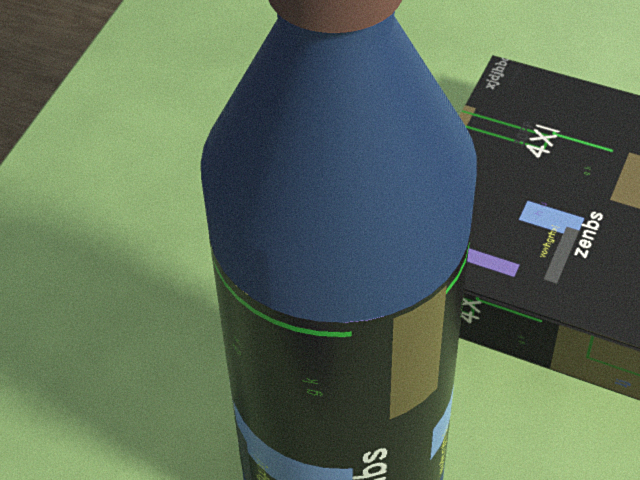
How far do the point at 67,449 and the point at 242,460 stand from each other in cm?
7.2

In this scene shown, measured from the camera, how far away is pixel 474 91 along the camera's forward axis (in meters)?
0.498

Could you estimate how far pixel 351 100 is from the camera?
0.265m

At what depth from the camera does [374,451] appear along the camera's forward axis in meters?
0.346

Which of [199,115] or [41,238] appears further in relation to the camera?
[199,115]

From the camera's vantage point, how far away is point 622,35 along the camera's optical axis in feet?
1.845

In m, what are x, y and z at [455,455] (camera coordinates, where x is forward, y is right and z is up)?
(0.421, 0.047, -0.075)

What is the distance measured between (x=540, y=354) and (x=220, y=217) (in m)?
0.187

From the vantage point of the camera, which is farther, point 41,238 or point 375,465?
point 41,238

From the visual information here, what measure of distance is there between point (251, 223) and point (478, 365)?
18.4 centimetres

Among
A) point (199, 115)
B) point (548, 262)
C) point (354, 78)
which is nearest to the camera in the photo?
point (354, 78)

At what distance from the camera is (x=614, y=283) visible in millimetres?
432

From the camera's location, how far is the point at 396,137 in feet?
0.894

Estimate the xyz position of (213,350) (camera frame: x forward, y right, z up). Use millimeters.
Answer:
(452, -40, -41)

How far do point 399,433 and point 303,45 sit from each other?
0.130 metres

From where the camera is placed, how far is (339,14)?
249 mm

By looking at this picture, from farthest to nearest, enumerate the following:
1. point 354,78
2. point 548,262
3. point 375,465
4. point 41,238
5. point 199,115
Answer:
point 199,115 → point 41,238 → point 548,262 → point 375,465 → point 354,78

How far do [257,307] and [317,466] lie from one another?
0.070 metres

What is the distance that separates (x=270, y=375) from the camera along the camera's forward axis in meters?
0.325

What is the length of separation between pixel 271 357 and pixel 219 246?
3.5cm

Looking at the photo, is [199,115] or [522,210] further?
[199,115]

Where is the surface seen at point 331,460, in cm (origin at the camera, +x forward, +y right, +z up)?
(34.8, 0.3, -6.3)

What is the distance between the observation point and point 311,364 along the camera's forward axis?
1.025 ft
